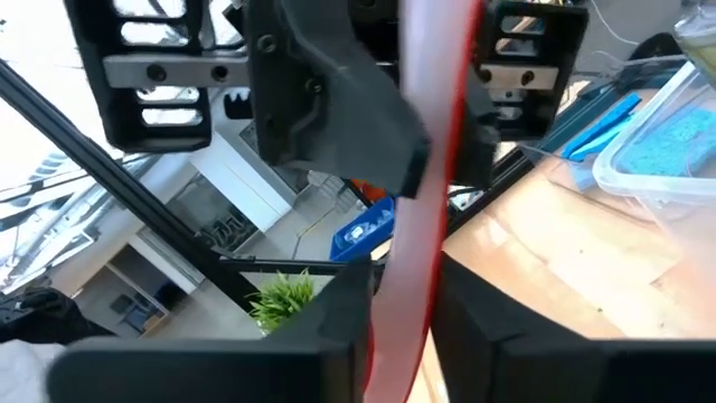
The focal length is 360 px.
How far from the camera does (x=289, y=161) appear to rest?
13.0cm

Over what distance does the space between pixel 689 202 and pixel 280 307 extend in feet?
1.767

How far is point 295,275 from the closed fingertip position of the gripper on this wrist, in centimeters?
56.1

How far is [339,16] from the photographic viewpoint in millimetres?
106

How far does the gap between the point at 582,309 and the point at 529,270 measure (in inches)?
3.71

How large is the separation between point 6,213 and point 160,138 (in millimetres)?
5100

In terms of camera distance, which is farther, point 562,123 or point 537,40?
point 562,123

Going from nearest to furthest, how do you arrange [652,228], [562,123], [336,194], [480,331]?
1. [480,331]
2. [652,228]
3. [562,123]
4. [336,194]

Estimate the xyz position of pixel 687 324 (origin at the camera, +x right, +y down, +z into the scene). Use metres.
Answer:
(0.255, 0.094, 0.277)

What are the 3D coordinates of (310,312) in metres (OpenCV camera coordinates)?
(-0.009, 0.020, 0.067)

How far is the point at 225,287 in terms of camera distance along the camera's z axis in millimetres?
646

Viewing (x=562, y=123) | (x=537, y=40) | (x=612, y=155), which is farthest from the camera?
(x=562, y=123)

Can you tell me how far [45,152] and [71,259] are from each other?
1431 millimetres

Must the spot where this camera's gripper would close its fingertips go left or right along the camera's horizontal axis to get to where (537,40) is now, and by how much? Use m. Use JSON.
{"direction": "right", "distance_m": 0.065}

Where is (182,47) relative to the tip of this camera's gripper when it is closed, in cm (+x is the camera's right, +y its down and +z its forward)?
(-7.3, -7.4, 1.8)

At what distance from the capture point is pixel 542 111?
0.539 feet

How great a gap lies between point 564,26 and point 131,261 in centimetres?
548.5

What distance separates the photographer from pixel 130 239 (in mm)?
4565

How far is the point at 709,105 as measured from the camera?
0.256 meters

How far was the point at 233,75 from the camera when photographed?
12.6 centimetres

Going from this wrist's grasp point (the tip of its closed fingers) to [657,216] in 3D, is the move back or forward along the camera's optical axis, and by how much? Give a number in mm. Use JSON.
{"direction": "forward", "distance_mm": 128}

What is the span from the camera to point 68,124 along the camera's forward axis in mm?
564

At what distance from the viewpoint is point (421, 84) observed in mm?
79

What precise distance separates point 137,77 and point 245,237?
5100 millimetres

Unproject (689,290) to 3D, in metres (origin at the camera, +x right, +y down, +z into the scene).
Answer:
(0.273, 0.072, 0.294)

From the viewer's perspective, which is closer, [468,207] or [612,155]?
[612,155]

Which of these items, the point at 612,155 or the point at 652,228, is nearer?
the point at 612,155
